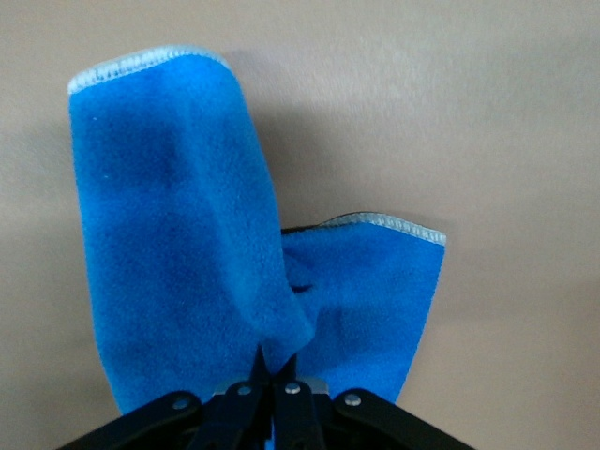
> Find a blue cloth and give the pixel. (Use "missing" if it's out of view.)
(169, 245)
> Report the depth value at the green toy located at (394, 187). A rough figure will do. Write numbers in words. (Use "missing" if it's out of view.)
missing
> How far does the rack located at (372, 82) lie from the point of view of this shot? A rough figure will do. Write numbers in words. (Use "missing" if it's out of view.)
missing
